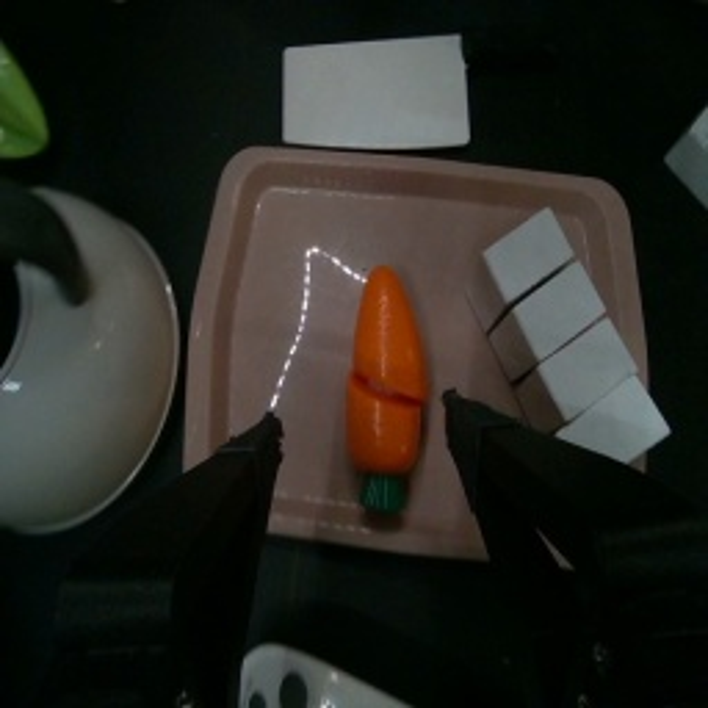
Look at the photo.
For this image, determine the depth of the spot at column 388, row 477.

17.3 centimetres

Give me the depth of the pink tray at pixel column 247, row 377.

20.4 centimetres

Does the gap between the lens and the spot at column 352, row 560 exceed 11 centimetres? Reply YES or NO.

YES

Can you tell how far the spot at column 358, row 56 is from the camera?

23.1 centimetres

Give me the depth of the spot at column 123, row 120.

23.0 centimetres

